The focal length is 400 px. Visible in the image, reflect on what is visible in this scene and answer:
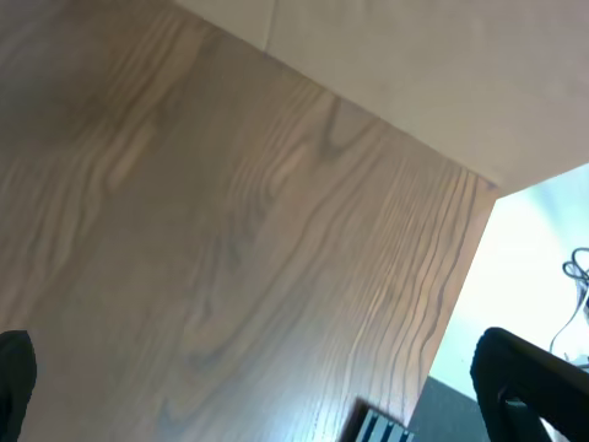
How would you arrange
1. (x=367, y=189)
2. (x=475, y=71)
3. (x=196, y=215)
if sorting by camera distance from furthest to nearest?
1. (x=367, y=189)
2. (x=196, y=215)
3. (x=475, y=71)

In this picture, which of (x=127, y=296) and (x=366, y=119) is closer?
(x=127, y=296)

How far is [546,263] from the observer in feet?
2.820

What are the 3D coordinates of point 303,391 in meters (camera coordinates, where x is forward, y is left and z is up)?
(0.473, -0.010, -0.201)

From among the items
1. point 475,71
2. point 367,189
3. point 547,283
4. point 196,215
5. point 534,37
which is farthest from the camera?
point 547,283

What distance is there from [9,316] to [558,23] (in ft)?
2.010

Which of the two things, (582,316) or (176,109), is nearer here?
(176,109)

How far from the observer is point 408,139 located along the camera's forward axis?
1.887 feet

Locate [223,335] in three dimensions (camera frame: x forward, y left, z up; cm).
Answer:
(46.6, 8.4, -13.6)

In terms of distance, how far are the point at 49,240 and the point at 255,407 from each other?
1.020 feet

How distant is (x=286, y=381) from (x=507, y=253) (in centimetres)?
58.9

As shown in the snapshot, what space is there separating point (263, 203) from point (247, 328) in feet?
0.514

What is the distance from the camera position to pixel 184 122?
513 millimetres

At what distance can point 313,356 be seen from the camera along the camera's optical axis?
48.4cm

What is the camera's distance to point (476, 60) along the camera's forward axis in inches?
16.59

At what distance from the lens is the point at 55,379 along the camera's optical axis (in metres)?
0.415

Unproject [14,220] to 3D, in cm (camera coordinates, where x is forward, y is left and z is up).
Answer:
(44.1, 33.2, 0.1)

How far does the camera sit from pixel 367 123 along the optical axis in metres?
0.568

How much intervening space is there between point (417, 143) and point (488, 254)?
1.248ft

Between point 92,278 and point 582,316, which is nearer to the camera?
point 92,278

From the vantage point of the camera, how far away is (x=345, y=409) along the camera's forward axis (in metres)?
0.479

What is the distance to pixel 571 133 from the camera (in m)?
0.446

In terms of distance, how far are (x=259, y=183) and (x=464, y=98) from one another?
260mm
